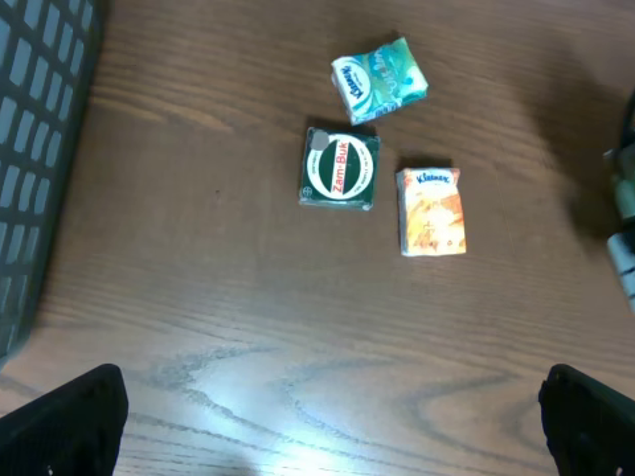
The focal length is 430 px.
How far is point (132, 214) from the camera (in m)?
0.366
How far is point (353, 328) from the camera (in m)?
0.377
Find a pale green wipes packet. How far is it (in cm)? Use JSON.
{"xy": [377, 78], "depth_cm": 35.7}
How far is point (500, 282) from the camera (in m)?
0.392
